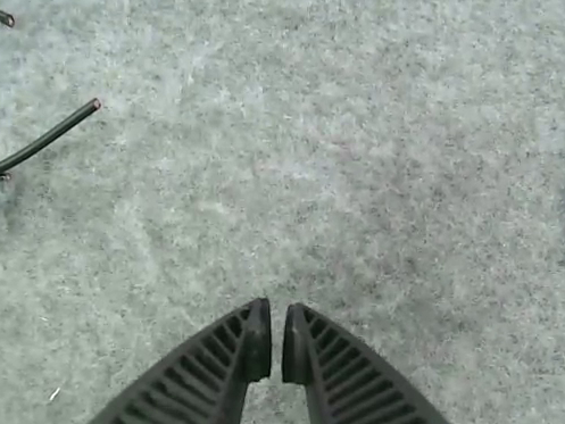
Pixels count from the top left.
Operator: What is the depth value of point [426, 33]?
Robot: Maybe 23.5 cm.
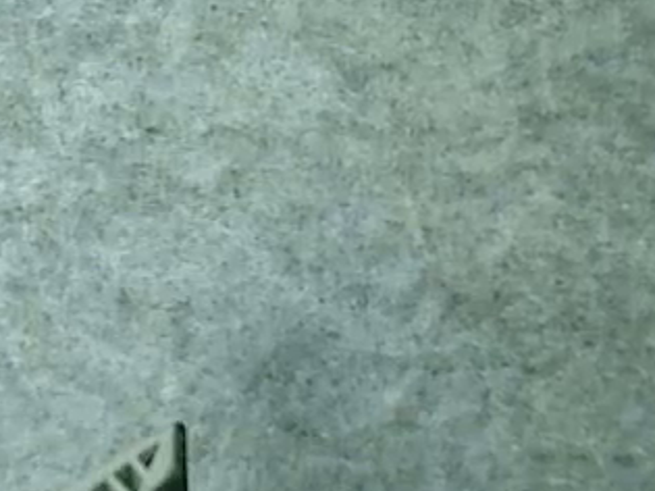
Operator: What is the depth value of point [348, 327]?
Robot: Maybe 16.7 cm.
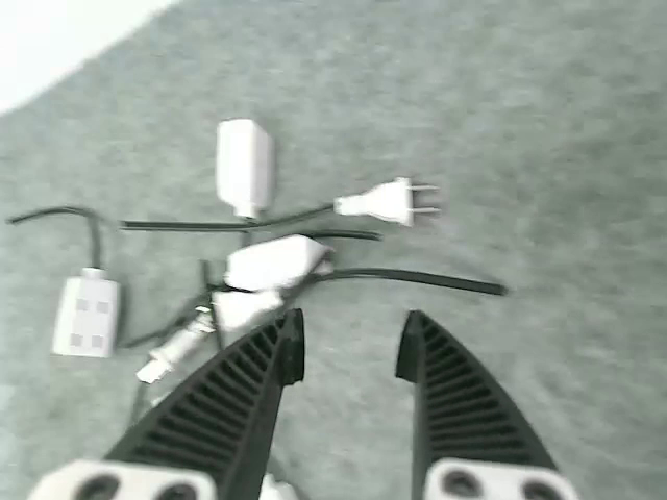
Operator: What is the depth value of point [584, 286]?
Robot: Maybe 21.4 cm.
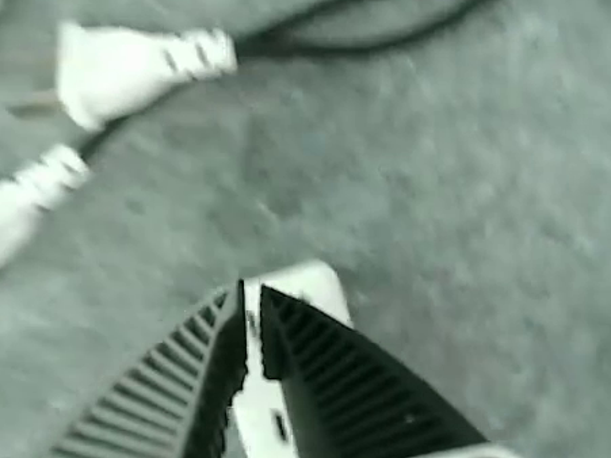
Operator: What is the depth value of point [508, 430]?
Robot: Maybe 15.0 cm.
